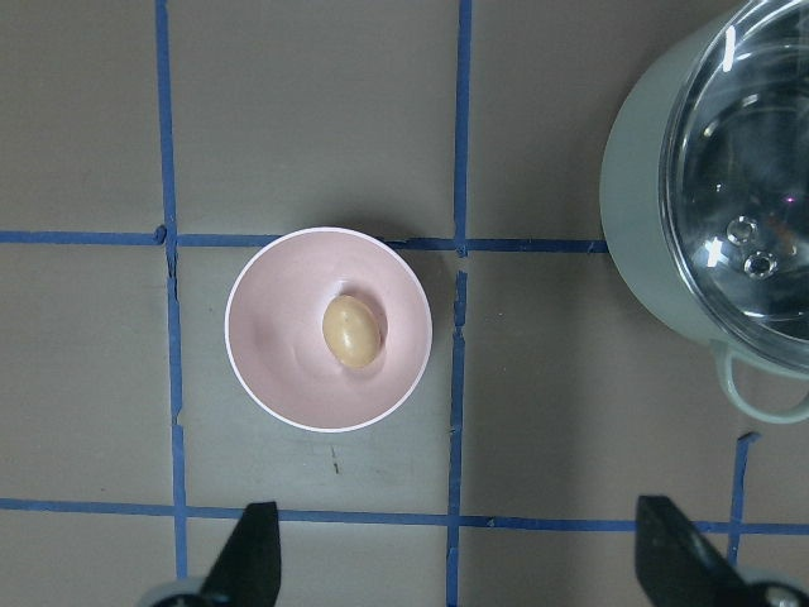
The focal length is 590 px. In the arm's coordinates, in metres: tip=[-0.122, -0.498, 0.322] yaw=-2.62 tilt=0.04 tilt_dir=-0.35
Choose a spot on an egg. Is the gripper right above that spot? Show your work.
Egg: pixel (352, 335)
Spot straight below the gripper: (437, 343)
Gap right in the image ≈ -0.066 m
Gap up in the image ≈ 0.012 m
Image right, in the arm's axes = (cos(yaw), sin(yaw)) = (cos(-2.62), sin(-2.62)) = (-0.867, -0.498)
Image up, in the arm's axes = (-sin(yaw), cos(yaw)) = (0.498, -0.867)
Move = gap right * image right + gap up * image up = -0.066 * (-0.867, -0.498) + 0.012 * (0.498, -0.867) = (0.063, 0.022) m
New position = tip + move = (-0.122, -0.498) + (0.063, 0.022) = (-0.059, -0.476) m
Length of the move = sqrt(0.063^2 + 0.022^2) = 0.067 m
Lined up (within 0.02 m)? 0.067 >= 0.02, so no
